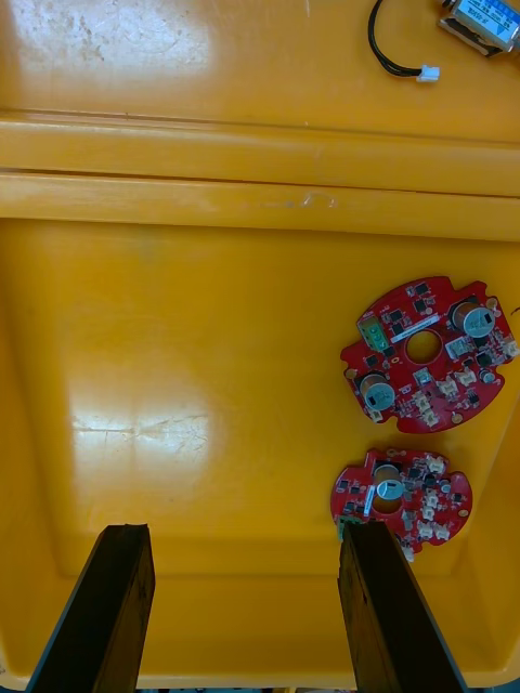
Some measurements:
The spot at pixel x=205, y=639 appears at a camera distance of 11 in.
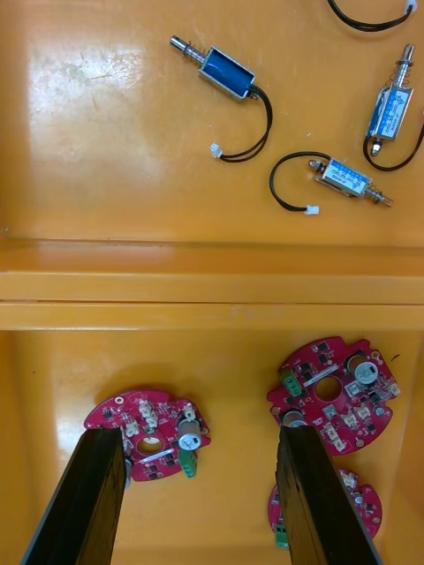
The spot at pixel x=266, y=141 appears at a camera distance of 9 in.
